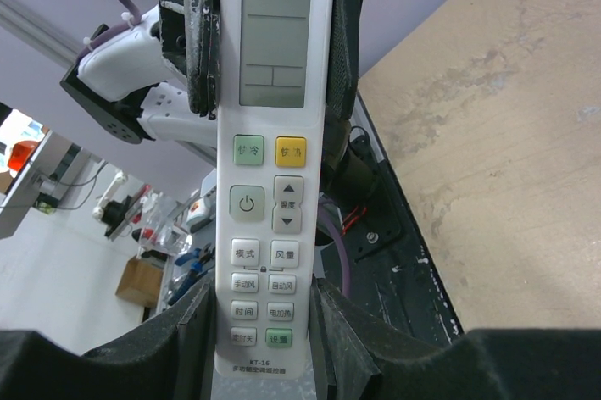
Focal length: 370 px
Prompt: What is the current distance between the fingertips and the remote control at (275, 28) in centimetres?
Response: Around 8.9 centimeters.

